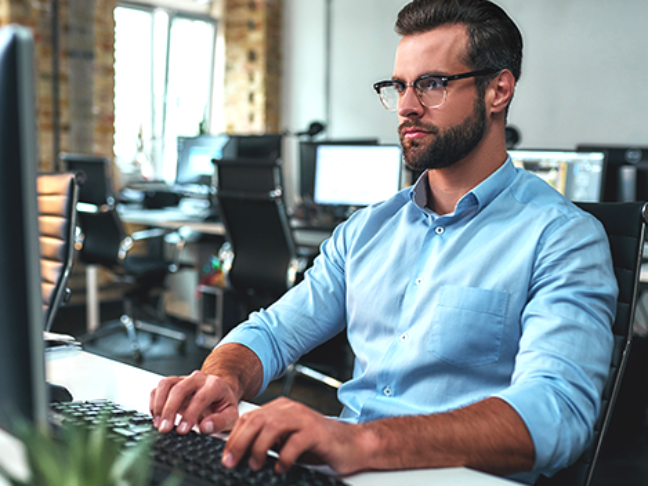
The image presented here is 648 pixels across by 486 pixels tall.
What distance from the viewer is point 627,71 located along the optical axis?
4.84 metres

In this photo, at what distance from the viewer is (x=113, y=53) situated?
17.6 ft

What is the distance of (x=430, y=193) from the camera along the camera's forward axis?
131 cm

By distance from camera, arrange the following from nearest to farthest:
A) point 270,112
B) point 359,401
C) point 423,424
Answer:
1. point 423,424
2. point 359,401
3. point 270,112

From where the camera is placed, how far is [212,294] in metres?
4.01

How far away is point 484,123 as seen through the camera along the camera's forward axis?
1249 mm

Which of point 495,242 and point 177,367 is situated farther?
point 177,367

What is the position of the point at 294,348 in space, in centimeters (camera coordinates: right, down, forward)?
(-5, 19, 128)

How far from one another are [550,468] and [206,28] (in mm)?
6385

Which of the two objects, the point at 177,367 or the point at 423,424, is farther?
the point at 177,367

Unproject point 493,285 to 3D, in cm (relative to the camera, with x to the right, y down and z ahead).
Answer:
(27, 7, 111)

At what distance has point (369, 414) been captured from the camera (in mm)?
1182

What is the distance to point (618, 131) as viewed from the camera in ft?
16.1

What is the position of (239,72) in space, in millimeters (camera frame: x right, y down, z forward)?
(-807, -1633, 6655)

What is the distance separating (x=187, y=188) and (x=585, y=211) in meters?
3.90

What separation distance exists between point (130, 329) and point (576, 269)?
3.67m

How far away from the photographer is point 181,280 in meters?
4.80

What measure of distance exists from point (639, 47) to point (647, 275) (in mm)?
2776

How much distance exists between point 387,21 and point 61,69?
107 inches

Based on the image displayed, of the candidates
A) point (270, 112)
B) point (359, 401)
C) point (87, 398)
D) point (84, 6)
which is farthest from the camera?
point (270, 112)

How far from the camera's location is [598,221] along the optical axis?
1177 mm

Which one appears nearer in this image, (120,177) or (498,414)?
(498,414)

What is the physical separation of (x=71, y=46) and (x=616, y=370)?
4749mm
